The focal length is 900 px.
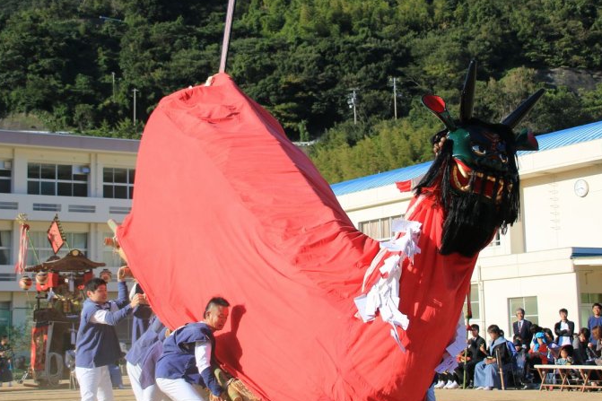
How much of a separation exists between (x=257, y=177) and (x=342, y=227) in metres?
1.49

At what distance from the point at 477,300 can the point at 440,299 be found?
22659 mm

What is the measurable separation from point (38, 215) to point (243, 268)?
35.5 meters

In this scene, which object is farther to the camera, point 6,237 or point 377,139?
point 377,139

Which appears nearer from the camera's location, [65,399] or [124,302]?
[124,302]

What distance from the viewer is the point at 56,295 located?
2617 centimetres

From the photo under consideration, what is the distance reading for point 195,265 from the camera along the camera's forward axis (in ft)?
33.3

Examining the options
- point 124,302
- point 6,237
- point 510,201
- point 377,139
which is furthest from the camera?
point 377,139

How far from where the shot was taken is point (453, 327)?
28.1 feet

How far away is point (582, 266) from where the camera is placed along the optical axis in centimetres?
2611

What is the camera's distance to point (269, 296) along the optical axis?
346 inches

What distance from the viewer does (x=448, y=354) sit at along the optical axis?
8.90 m

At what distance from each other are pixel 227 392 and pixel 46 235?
36.4 metres

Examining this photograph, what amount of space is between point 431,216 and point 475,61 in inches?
59.5

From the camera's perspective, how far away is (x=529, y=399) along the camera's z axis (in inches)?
656

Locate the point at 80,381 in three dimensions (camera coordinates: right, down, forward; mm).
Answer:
(-2547, 2090, 10366)

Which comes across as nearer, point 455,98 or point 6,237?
point 6,237

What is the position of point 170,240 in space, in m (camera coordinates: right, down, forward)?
(-1.57, 0.49, 10.80)

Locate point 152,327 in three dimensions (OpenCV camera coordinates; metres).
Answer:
(-1.77, 1.52, 10.76)

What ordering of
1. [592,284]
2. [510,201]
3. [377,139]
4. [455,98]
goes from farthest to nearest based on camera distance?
[455,98]
[377,139]
[592,284]
[510,201]

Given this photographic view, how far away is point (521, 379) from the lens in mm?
20938

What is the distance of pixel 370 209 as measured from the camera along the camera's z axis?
114 ft

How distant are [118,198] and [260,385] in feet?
125
